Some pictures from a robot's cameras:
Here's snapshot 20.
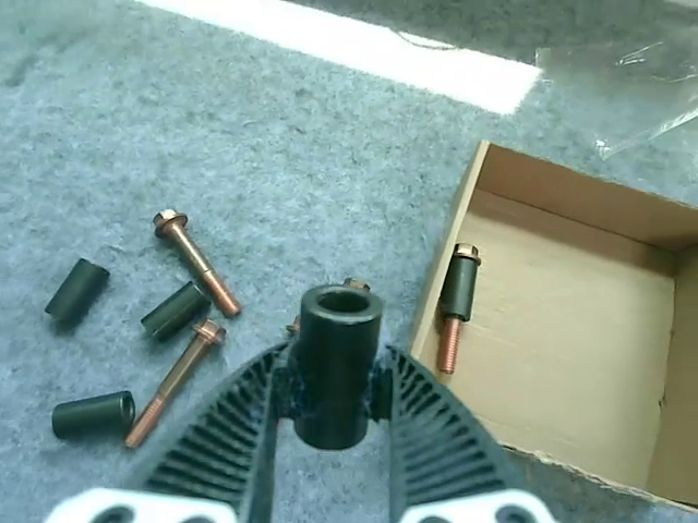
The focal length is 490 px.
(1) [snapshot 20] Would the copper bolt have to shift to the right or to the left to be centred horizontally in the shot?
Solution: Right.
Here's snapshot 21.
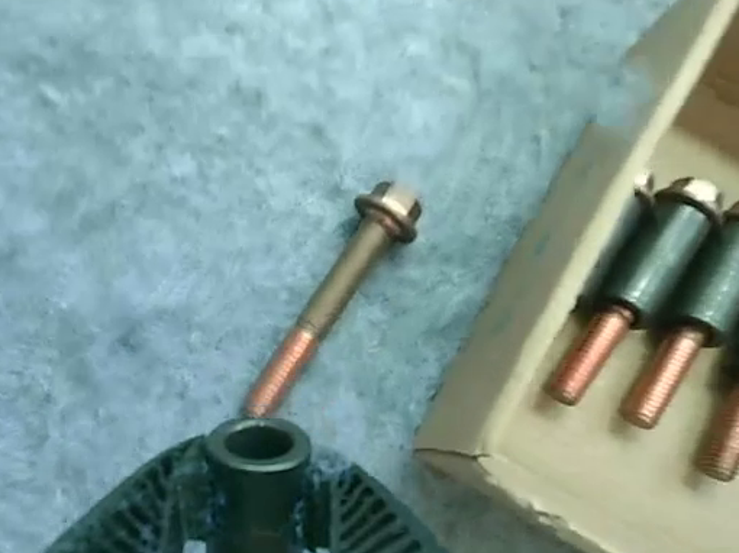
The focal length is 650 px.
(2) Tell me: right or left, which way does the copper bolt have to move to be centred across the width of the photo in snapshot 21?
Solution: Left.
